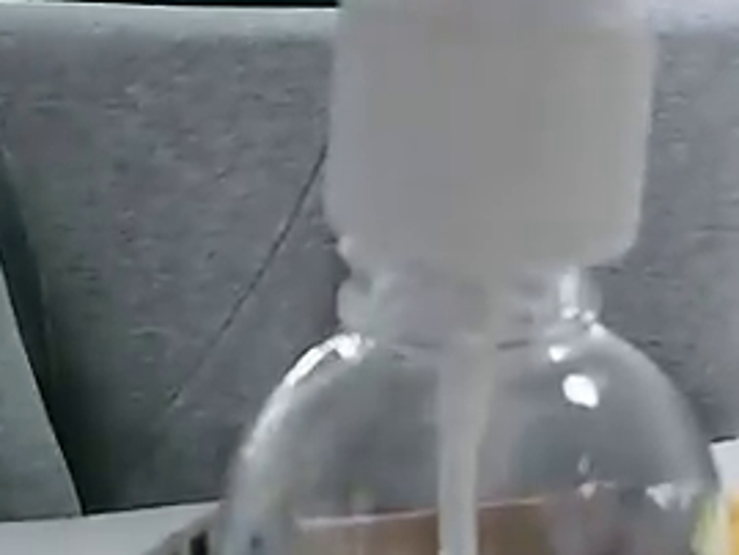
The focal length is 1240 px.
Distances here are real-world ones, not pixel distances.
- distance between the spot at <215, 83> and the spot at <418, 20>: 0.40 metres
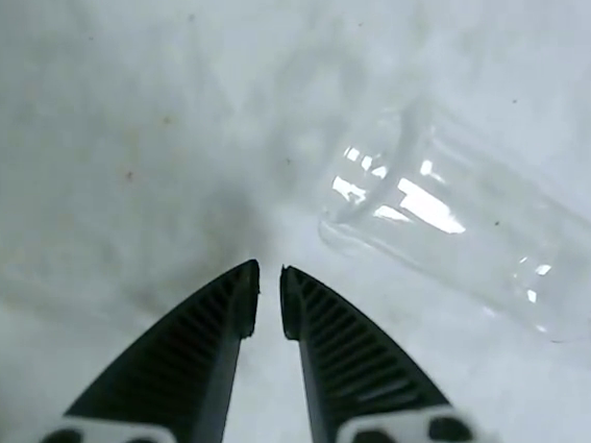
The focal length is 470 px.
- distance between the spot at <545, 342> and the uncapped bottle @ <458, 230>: 0.05 metres
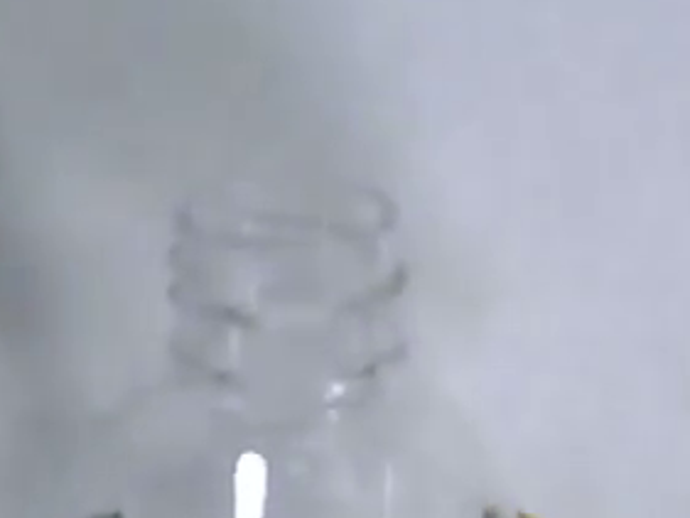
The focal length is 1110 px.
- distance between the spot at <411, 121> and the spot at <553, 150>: 0.02 metres
